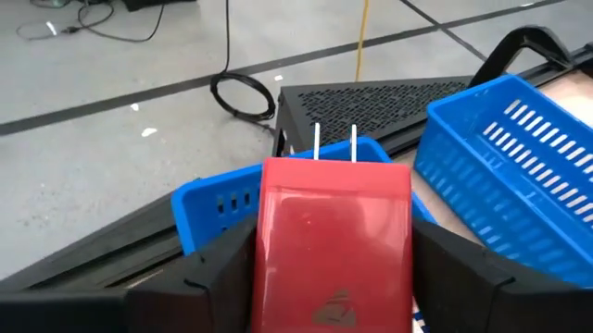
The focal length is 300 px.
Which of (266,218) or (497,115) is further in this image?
(497,115)

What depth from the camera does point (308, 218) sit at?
0.084 m

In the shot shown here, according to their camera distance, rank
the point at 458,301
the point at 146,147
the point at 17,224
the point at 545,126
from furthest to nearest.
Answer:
the point at 146,147 > the point at 17,224 > the point at 545,126 > the point at 458,301

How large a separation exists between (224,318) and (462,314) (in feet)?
0.178

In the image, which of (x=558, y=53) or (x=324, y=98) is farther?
(x=324, y=98)

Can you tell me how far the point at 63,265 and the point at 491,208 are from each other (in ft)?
0.789

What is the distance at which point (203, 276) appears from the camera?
6.2cm

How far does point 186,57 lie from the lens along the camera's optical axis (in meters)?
1.601

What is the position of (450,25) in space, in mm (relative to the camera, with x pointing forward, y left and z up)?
(2337, -1193, 1137)

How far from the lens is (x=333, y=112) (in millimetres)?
682

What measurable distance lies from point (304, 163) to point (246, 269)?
0.034 meters

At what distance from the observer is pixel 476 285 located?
0.063 metres

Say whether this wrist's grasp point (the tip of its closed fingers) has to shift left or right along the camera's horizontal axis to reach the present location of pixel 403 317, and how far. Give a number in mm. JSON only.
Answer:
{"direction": "right", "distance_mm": 18}

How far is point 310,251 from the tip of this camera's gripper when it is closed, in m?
0.028

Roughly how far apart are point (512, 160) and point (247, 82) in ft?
3.532

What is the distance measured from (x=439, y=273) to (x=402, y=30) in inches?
96.35

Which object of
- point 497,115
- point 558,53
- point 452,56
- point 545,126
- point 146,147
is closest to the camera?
point 545,126

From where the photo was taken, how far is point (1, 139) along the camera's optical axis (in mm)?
1153

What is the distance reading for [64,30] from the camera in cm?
159.2

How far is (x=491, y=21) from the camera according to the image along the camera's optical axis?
2499 mm

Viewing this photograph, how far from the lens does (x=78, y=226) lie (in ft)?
3.299

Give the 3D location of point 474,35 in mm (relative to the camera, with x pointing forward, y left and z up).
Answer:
(2299, -1361, 1041)

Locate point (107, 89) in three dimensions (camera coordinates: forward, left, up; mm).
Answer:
(1386, 895, 376)

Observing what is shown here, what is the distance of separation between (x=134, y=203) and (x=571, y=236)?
1.175 metres

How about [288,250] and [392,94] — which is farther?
[392,94]

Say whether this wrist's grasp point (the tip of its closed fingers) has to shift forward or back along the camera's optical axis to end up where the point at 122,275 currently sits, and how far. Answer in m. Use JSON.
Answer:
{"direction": "forward", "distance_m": 0.039}

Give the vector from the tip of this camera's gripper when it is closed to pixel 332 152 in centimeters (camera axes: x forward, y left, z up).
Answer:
(5.2, -0.8, 2.9)
